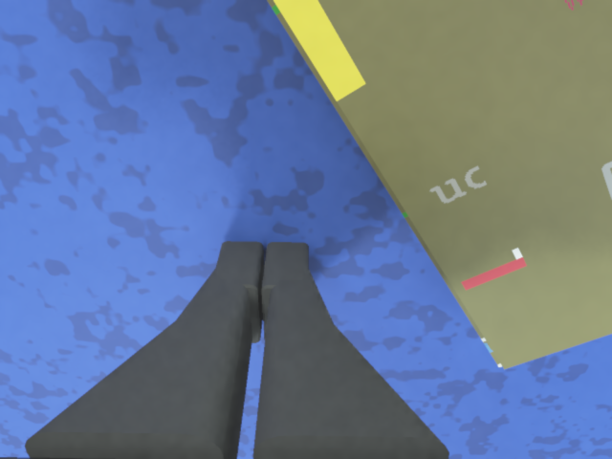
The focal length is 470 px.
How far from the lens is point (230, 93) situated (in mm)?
97

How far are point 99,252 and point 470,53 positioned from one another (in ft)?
0.331

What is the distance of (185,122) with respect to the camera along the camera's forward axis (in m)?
0.101

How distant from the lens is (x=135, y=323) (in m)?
0.139

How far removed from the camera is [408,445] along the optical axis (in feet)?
0.235

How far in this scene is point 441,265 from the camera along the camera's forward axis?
0.314ft

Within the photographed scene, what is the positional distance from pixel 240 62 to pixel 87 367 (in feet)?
0.372

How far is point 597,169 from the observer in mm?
82

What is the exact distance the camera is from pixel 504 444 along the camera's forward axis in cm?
16.8

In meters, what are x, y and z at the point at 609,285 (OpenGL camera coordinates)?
(0.063, -0.012, -0.097)

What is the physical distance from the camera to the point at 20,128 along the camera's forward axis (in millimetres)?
103

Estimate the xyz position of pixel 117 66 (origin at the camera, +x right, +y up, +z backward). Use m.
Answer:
(-0.038, 0.033, -0.095)

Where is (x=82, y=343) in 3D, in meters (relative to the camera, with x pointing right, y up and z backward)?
(-0.069, -0.035, -0.145)

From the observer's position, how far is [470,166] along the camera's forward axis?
0.083m
